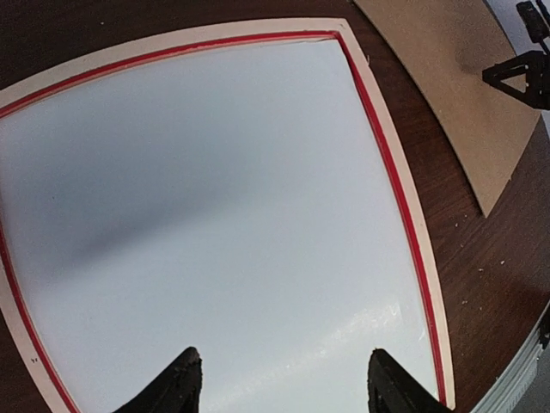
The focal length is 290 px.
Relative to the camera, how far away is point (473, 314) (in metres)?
0.28

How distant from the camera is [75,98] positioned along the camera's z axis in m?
0.16

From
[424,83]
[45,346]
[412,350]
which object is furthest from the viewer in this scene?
[424,83]

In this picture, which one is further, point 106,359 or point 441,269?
point 441,269

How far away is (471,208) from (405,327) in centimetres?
16.4

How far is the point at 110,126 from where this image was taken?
0.17 meters

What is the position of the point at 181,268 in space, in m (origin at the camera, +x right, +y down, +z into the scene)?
(-0.067, 0.036, 0.184)

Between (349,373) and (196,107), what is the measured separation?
0.24 m

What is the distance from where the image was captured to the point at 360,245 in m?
0.23

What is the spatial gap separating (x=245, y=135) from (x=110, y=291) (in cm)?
14.5

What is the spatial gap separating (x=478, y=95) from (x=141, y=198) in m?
0.42

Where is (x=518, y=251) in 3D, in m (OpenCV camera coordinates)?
(0.355, 0.055, 0.333)

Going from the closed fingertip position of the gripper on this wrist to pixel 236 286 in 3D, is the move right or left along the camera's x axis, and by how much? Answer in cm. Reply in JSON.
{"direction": "left", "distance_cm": 3.3}

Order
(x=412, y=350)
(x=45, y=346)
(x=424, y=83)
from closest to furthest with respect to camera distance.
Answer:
(x=45, y=346)
(x=412, y=350)
(x=424, y=83)

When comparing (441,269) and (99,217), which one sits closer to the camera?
(99,217)

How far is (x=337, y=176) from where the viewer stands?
0.23 meters

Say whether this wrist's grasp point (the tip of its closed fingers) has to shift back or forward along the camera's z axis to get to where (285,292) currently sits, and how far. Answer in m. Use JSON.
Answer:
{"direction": "forward", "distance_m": 0.113}

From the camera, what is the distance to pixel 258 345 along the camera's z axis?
0.20 metres

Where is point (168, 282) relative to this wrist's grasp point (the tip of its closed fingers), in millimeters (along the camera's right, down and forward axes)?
(-77, -8, 87)

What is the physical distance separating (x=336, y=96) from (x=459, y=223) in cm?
19.3

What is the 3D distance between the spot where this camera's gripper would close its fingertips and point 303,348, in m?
0.13

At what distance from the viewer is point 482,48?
13.65 inches

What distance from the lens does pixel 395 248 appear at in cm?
24.2

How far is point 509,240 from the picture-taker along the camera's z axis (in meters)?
0.32

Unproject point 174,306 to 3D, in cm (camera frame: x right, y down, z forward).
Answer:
(-7.3, 6.2, 18.0)

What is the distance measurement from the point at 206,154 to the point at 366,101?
0.484ft
